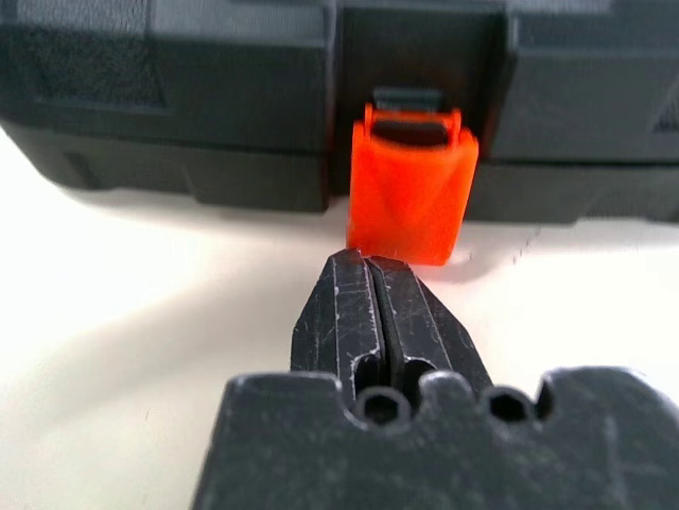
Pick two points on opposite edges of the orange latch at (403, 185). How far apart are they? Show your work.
Physical size: about 2.8 cm
Opposite edges: (350, 182), (470, 189)
Size in the image = sqrt((470 - 350)^2 + (189 - 182)^2) = 120 px
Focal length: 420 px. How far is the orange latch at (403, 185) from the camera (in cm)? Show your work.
Distance = focal length * physical size / size in the image = 420 * 2.8 / 120 = 9.8 cm
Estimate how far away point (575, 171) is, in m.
0.104
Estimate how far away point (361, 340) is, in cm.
6.3
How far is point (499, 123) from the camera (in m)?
0.091
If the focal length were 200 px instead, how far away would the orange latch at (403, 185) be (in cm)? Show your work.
Distance = focal length * physical size / size in the image = 200 * 2.8 / 120 = 4.7 cm
